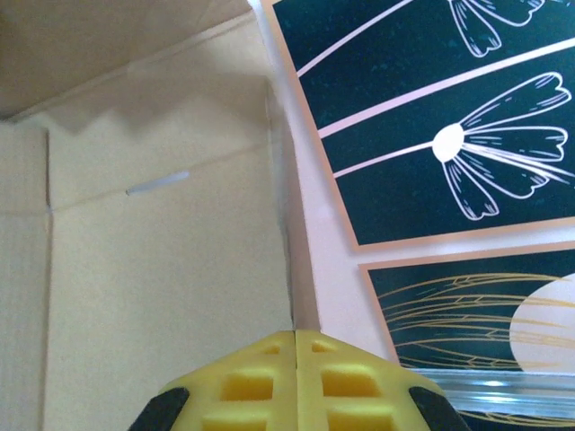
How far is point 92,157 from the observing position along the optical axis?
0.607 ft

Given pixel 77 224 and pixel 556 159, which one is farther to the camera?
pixel 556 159

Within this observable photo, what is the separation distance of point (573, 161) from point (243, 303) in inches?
14.84

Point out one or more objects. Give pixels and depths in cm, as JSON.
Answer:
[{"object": "floral wall panels", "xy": [431, 135], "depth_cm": 38.2}]

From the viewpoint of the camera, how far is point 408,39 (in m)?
0.342

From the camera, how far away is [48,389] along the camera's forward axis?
0.574ft

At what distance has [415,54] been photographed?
13.63 inches

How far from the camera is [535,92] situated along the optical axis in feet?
1.085

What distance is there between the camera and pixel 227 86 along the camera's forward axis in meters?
0.164

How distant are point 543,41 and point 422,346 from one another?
1.405ft

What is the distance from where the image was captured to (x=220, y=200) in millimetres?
161

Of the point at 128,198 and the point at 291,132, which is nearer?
the point at 128,198

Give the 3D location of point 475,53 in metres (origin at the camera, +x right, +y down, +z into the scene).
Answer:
(0.177, -0.156, 0.330)

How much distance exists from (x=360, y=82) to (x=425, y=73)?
0.212 feet

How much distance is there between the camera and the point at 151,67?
6.91 inches

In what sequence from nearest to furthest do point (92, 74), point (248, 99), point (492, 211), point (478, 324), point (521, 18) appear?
point (248, 99) < point (92, 74) < point (521, 18) < point (492, 211) < point (478, 324)

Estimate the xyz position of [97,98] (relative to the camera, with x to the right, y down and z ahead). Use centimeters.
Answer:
(-10.0, -6.4, 18.6)

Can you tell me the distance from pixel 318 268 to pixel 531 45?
36.0 centimetres
